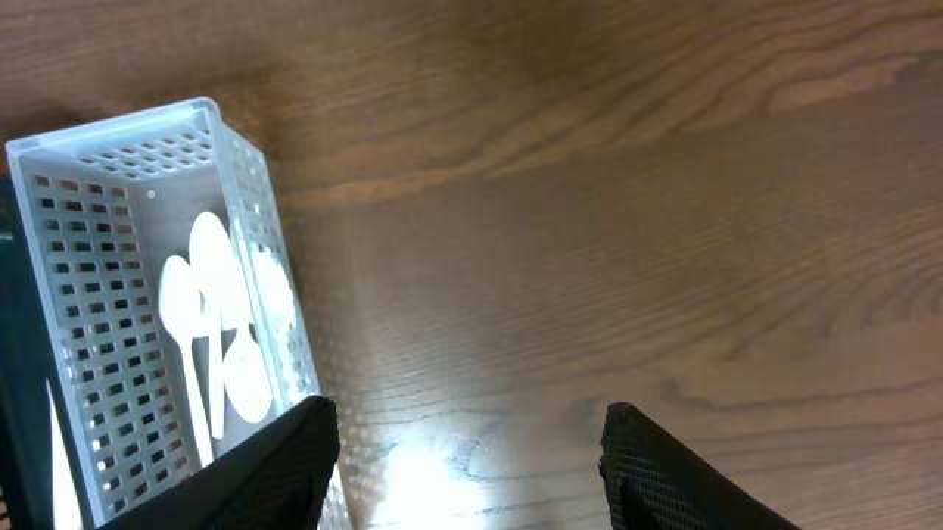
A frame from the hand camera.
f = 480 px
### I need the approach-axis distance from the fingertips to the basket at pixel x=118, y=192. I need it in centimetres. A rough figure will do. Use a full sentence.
For the fingertips to be even with the basket at pixel x=118, y=192, the arm must advance 26 cm.

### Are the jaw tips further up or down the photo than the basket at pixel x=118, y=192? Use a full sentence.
In the photo, the jaw tips appear further down.

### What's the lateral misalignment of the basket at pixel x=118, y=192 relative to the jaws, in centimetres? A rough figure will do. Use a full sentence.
The off-center distance of the basket at pixel x=118, y=192 from the gripper centerline is 26 cm to the left.

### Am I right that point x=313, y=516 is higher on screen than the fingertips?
No.

